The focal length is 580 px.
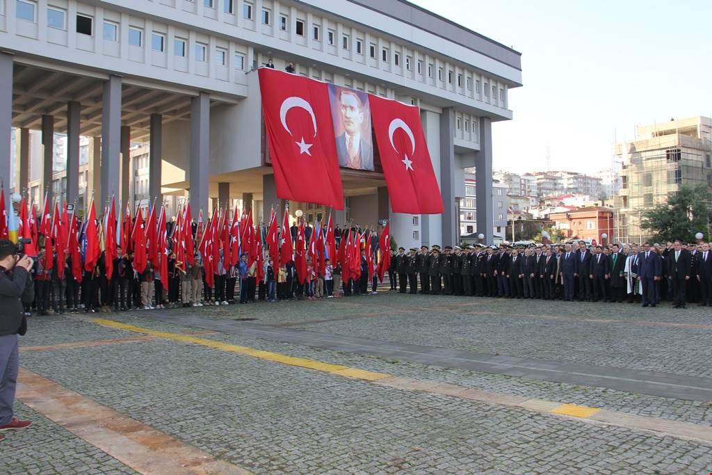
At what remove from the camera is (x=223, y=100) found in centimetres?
3067

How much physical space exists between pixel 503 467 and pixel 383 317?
33.5 ft

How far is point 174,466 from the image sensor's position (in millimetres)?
4367

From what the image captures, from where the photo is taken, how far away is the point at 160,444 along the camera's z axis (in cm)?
488

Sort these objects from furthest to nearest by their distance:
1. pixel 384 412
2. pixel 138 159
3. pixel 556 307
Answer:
pixel 138 159 → pixel 556 307 → pixel 384 412

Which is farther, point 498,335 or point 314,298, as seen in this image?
point 314,298

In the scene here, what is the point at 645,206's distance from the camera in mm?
59219

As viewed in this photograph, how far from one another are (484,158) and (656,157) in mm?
25195

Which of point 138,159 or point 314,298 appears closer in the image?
point 314,298

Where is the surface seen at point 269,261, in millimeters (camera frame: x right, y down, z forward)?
(-2914, 819, 19594)

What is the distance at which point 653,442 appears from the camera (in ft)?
15.6

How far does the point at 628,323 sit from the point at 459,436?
9.25 meters

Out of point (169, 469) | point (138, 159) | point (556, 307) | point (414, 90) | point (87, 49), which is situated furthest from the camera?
point (138, 159)

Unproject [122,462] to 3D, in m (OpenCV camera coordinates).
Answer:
(-1.79, 1.72, 4.46)

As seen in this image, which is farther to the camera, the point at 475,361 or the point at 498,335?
the point at 498,335

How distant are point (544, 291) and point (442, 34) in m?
25.7

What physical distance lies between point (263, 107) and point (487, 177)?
2223cm

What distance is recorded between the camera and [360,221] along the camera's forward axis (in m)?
42.2

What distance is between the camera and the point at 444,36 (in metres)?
40.4

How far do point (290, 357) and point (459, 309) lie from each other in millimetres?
8833

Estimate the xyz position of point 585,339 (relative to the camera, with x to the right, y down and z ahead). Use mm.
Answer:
(4112, 1829, 10414)

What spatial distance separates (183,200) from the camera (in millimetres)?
20000

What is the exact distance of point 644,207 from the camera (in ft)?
194
